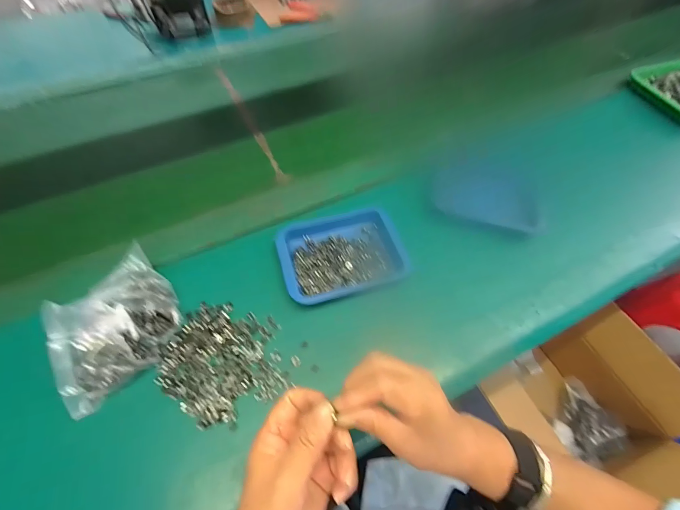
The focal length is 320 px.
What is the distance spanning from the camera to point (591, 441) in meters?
0.89

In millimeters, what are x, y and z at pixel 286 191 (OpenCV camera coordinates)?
(-86, -101, 511)

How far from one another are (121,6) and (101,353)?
34.11 inches

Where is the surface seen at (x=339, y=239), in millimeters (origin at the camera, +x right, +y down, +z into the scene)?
(0, -21, 440)

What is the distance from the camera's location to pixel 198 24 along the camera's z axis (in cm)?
71.8

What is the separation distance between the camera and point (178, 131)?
633mm

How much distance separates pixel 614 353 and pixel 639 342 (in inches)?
2.89

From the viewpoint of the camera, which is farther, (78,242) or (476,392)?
(476,392)

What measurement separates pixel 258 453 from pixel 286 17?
0.90m

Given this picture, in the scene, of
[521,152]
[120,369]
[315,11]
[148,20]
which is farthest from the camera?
[315,11]

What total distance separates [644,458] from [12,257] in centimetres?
143.3

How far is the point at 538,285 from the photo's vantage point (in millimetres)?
439

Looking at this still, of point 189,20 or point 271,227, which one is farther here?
point 189,20

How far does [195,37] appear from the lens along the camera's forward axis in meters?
0.74

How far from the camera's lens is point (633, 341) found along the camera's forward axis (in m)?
0.82

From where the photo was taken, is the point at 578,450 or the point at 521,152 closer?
the point at 521,152

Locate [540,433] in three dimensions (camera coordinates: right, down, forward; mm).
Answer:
(495, 440, 789)

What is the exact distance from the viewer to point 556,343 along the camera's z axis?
103.1 centimetres

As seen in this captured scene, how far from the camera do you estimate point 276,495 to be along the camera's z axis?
0.697 feet

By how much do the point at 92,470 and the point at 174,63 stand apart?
0.88 m

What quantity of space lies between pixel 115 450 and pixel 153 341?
0.56 meters

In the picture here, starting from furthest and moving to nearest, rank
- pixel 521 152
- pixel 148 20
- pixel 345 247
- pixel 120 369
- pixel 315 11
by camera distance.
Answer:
pixel 315 11
pixel 148 20
pixel 521 152
pixel 345 247
pixel 120 369

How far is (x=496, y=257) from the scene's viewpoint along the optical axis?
0.48 m
